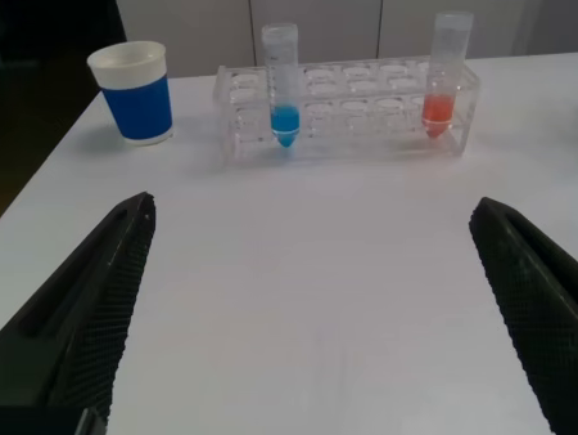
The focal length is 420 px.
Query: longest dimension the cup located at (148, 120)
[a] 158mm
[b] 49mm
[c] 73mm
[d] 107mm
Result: d
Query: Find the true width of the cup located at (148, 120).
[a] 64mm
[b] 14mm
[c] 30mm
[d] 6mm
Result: a
